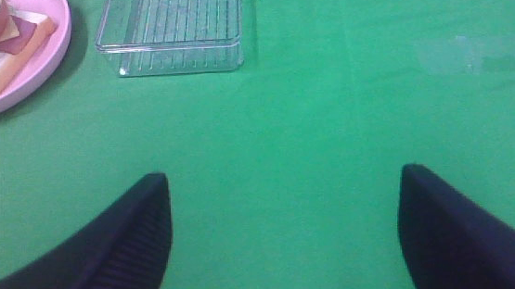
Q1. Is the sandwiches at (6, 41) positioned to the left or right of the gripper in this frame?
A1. left

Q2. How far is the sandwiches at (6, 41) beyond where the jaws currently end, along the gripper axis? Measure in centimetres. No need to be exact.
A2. 34 cm more.

